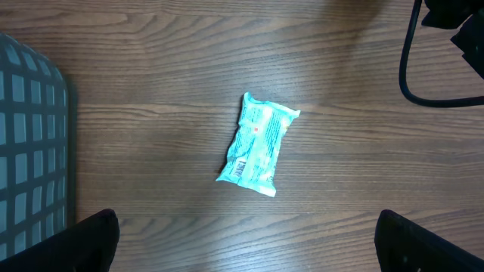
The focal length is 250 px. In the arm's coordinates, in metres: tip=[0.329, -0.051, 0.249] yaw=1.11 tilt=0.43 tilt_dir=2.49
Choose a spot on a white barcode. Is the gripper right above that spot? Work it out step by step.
White barcode: pixel (240, 165)
Going straight down, the gripper lands at: (226, 155)
Offset right in the picture: about 0.019 m
Offset up in the picture: about -0.012 m
Picture right, in the arm's axes = (cos(yaw), sin(yaw)) = (cos(1.11), sin(1.11)) = (0.445, 0.896)
Picture up, in the arm's axes = (-sin(yaw), cos(yaw)) = (-0.896, 0.445)
Move = offset right * picture right + offset up * picture up = 0.019 * (0.445, 0.896) + (-0.012) * (-0.896, 0.445) = (0.019, 0.012) m
Goal = tip + move = (0.329, -0.051) + (0.019, 0.012) = (0.348, -0.039) m
Length of the move = sqrt(0.019^2 + 0.012^2) = 0.022 m
Lined up (within 0.02 m)? 0.022 >= 0.02, so no
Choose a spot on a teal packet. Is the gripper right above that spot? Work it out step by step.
Teal packet: pixel (266, 119)
Going straight down, the gripper lands at: (226, 155)
Offset right in the picture: about 0.052 m
Offset up in the picture: about 0.049 m
Picture right, in the arm's axes = (cos(yaw), sin(yaw)) = (cos(1.11), sin(1.11)) = (0.445, 0.896)
Picture up, in the arm's axes = (-sin(yaw), cos(yaw)) = (-0.896, 0.445)
Move = offset right * picture right + offset up * picture up = 0.052 * (0.445, 0.896) + 0.049 * (-0.896, 0.445) = (-0.021, 0.068) m
Goal = tip + move = (0.329, -0.051) + (-0.021, 0.068) = (0.308, 0.017) m
Length of the move = sqrt((-0.021)^2 + 0.068^2) = 0.071 m
Lined up (within 0.02 m)? 0.071 >= 0.02, so no
